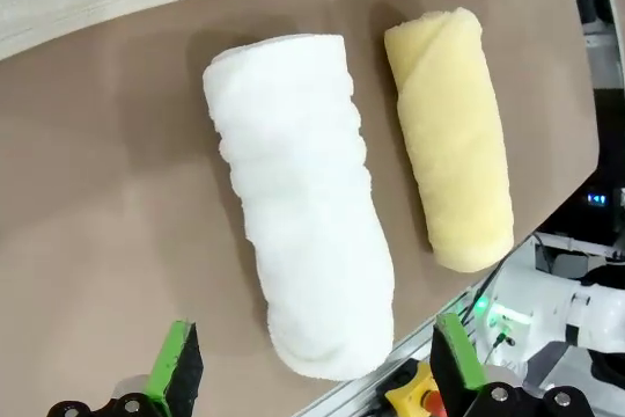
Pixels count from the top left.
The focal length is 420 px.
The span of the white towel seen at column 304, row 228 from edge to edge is 7.5 cm.
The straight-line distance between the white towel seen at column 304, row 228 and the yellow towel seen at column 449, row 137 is 14.6 cm.
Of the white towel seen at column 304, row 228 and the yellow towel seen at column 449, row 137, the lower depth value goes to the white towel.
